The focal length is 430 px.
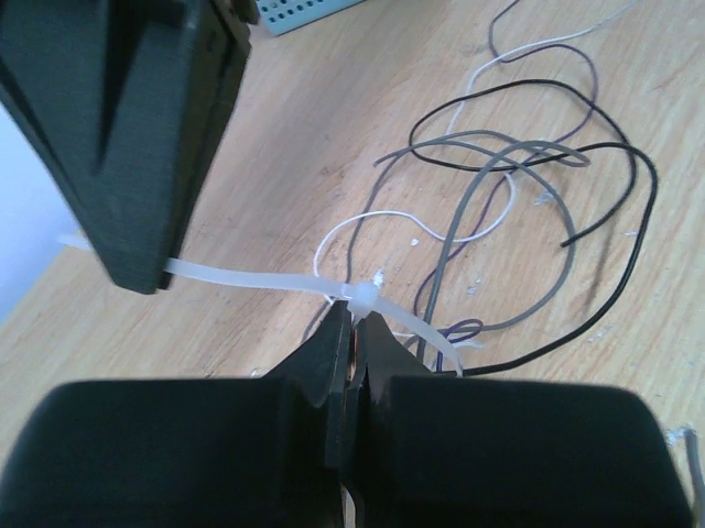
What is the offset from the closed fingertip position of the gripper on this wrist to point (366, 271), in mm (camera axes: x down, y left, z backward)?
(-14, -15, -144)

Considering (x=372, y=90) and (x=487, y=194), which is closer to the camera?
(x=487, y=194)

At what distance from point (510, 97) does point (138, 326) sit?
0.36m

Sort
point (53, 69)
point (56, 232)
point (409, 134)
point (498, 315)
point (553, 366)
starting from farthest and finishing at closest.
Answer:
point (56, 232) → point (409, 134) → point (498, 315) → point (553, 366) → point (53, 69)

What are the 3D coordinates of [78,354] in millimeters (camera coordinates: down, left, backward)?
(84, 257, -400)

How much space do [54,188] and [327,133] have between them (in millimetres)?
401

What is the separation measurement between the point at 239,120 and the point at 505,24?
29.2 centimetres

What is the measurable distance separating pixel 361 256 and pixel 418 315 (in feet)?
0.21

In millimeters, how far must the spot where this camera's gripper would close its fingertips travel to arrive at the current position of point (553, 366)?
123

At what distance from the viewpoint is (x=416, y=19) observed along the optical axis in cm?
42.8

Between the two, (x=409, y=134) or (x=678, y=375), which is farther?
(x=409, y=134)

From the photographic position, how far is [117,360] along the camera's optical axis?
369 mm

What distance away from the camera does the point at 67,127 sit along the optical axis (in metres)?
0.12

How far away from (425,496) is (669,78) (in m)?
0.32

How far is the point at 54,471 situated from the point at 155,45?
113 mm

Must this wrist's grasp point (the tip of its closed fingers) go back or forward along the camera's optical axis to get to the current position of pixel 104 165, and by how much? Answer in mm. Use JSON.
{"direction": "back", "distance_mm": 31}

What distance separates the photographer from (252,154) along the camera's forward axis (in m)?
0.44

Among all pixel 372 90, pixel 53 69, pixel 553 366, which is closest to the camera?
pixel 53 69

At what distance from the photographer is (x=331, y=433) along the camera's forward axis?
49 millimetres

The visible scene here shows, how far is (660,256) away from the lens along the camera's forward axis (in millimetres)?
210

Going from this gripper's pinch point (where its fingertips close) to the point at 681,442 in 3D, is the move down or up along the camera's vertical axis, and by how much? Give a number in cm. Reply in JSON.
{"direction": "down", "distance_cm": 5.3}

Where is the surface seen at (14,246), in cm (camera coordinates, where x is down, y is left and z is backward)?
(-2.3, 42.9, -54.1)

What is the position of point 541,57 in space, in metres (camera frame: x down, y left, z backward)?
(-0.156, -0.141, -0.320)

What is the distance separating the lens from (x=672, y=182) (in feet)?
0.74

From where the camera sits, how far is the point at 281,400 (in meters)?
0.04

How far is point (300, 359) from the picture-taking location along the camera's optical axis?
3.66 inches

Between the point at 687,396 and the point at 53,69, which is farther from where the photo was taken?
the point at 687,396
